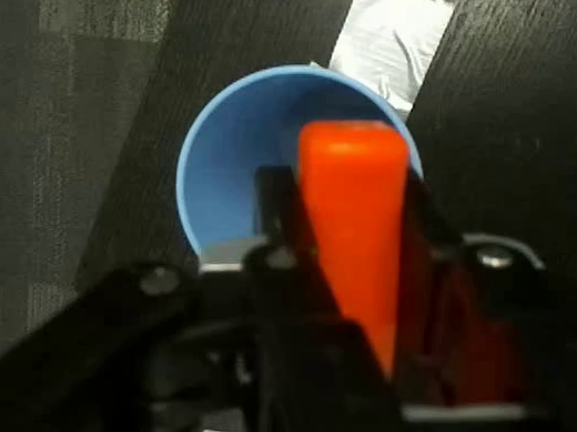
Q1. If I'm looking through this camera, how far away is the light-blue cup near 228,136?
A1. approx. 12.4 inches

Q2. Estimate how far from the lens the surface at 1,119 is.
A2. approx. 60.1 inches

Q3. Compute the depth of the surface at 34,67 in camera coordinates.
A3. approx. 58.6 inches

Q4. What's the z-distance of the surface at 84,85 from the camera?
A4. approx. 58.3 inches

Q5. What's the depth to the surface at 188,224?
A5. approx. 11.9 inches

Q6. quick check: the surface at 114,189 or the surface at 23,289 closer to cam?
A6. the surface at 114,189

